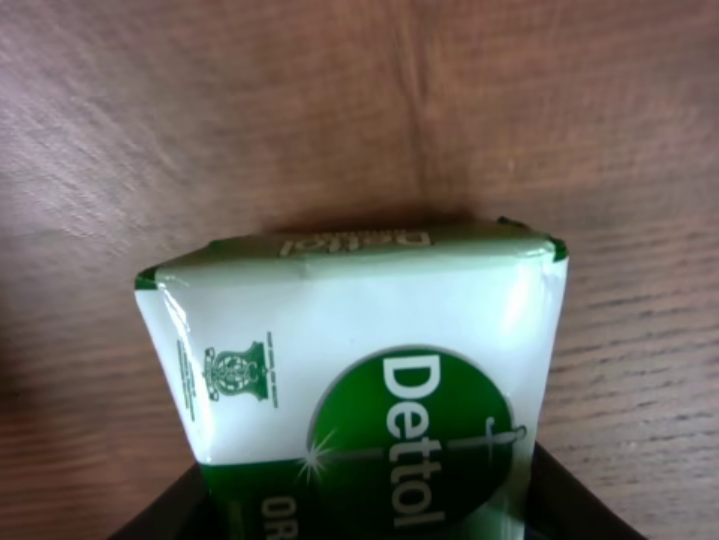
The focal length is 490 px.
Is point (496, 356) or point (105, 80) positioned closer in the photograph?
point (496, 356)

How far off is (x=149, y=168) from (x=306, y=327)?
0.05m

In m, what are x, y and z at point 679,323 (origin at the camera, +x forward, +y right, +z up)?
(0.091, 0.063, -0.010)

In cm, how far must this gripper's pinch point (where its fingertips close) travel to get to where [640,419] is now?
5.3

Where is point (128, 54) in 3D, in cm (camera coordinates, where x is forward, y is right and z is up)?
(8.5, -3.9, 3.7)

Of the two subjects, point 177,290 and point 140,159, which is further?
point 140,159

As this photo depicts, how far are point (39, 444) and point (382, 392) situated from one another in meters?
0.09

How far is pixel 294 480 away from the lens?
0.07 meters

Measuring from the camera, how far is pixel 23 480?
0.11m

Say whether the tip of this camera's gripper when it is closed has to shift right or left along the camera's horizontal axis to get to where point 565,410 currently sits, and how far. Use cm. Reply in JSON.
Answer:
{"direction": "right", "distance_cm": 3.7}

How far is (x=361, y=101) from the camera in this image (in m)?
0.08

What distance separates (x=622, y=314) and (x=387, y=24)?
0.07 metres

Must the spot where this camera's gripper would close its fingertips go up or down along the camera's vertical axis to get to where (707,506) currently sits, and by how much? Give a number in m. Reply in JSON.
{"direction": "down", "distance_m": 0.018}

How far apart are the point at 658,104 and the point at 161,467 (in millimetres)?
122

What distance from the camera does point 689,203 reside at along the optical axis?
3.33 inches

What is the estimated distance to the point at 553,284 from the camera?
62 millimetres

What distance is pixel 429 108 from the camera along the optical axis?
3.29 inches

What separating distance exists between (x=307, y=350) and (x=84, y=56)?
2.59 inches

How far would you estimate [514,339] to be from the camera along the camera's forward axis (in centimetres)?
6.2

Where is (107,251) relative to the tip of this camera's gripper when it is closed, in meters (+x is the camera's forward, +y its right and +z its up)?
(0.000, -0.053, 0.038)

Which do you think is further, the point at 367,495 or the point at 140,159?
the point at 140,159

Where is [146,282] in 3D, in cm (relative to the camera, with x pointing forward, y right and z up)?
(6.2, -2.7, -0.2)

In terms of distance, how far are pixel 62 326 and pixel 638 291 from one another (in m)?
0.11

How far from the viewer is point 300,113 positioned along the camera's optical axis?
85 mm

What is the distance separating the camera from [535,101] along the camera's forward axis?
0.268ft
